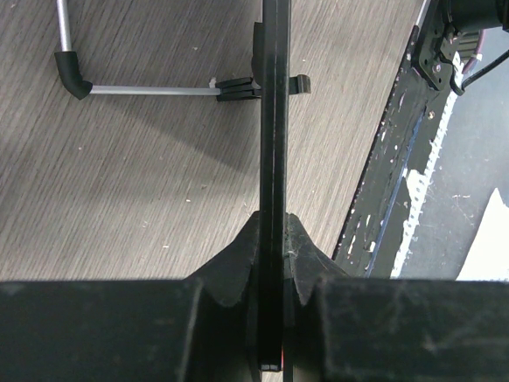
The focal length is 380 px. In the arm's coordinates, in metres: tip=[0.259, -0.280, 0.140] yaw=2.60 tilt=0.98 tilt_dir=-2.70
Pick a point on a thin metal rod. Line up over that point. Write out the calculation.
Thin metal rod: at (63, 15)
Where the gripper would land: (151, 186)
Error right in the picture ~ -0.048 m
Error up in the picture ~ 0.098 m
Picture right, in the arm's axes = (cos(yaw), sin(yaw)) = (cos(2.60), sin(2.60)) = (-0.857, 0.516)
Picture up, in the arm's axes = (-sin(yaw), cos(yaw)) = (-0.516, -0.857)
Move = error right * picture right + error up * picture up = -0.048 * (-0.857, 0.516) + 0.098 * (-0.516, -0.857) = (-0.009, -0.109) m
Target = tip + move = (0.259, -0.280) + (-0.009, -0.109) = (0.250, -0.389) m
Length of the move = sqrt((-0.009)**2 + (-0.109)**2) = 0.109 m
Lined up before the move (within 0.02 m)? 0.109 >= 0.02, so no
